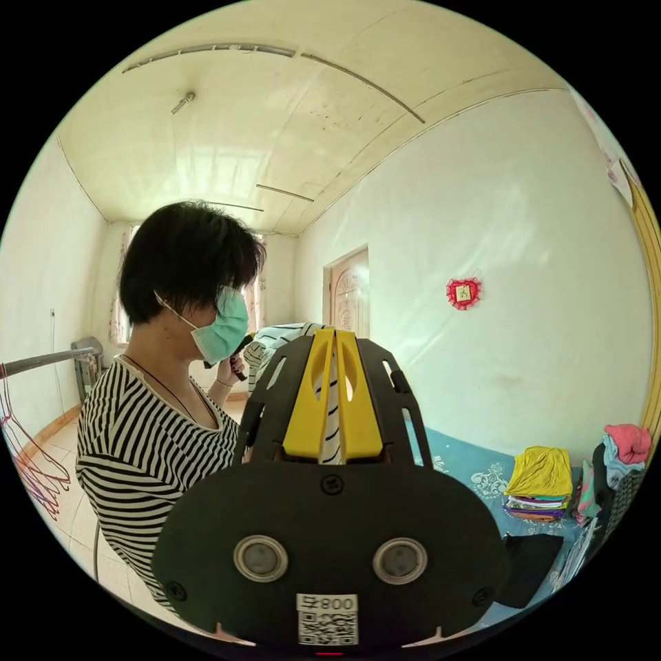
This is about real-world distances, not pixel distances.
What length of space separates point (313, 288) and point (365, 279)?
5.037 ft

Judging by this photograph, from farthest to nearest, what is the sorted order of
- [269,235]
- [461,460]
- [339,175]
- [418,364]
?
1. [269,235]
2. [339,175]
3. [418,364]
4. [461,460]

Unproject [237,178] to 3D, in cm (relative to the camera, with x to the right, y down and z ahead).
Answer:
(-156.8, -256.8, 229.5)

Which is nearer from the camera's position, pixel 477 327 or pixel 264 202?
pixel 477 327

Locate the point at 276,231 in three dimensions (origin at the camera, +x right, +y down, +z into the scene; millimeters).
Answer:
(-1438, -2628, 4295)

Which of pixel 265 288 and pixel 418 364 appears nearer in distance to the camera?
pixel 418 364

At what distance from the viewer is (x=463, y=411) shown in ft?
5.02

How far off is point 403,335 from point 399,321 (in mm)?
179

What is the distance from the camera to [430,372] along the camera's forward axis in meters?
1.86

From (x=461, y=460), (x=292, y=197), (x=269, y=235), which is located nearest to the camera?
(x=461, y=460)

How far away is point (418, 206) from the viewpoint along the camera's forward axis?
5.926 feet

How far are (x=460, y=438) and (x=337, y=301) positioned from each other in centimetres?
285.4

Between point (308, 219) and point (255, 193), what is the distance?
136.6 cm

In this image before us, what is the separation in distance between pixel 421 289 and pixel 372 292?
77.1 cm

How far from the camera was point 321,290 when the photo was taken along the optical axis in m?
3.74

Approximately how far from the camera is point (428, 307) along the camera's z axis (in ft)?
6.13

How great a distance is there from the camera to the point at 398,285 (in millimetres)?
2197

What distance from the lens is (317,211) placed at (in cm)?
351.4

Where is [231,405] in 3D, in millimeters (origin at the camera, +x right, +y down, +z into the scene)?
(-2485, 1654, 4112)

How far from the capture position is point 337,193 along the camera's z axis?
115.94 inches

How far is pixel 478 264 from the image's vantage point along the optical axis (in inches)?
54.23

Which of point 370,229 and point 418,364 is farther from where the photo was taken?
point 370,229

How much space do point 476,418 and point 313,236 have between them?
4.30 metres
